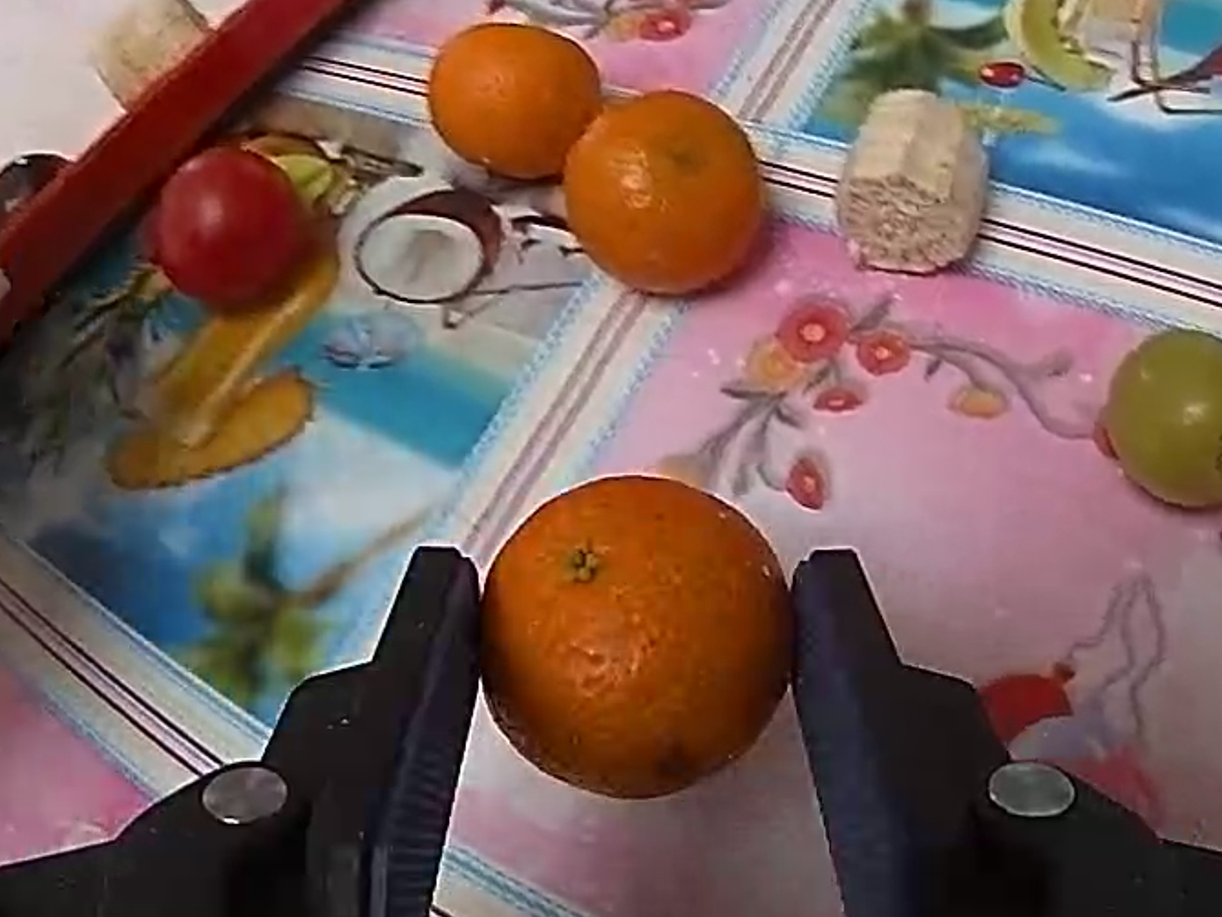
Prompt: Would the beige chunk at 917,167 sit on the left once the photo is rotated through 180 degrees? Answer in JSON.
Response: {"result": "yes"}

Prompt: Which of the green fruit at 1191,422 or the orange at 632,636 would come nearer the other if slid rightward in the camera's view? Answer in JSON.
Response: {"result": "the orange"}

Prompt: If the image is rotated 180 degrees, which side of the orange at 632,636 does the beige chunk end up on: left or right? Answer in JSON.
Response: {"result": "left"}

Prompt: First claim: the green fruit at 1191,422 is nearer the camera than the tomato at 227,225. Second claim: the tomato at 227,225 is nearer the camera than the green fruit at 1191,422. Which is false, the second claim or the first claim? Answer in JSON.
Response: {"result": "the second claim"}

Prompt: Someone named the side of the tomato at 227,225 that the green fruit at 1191,422 is on and got it wrong. Which side did they name, left or right? Answer in JSON.
Response: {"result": "left"}

Prompt: Is the left half of the image free of the tomato at 227,225? Answer in JSON.
Response: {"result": "no"}

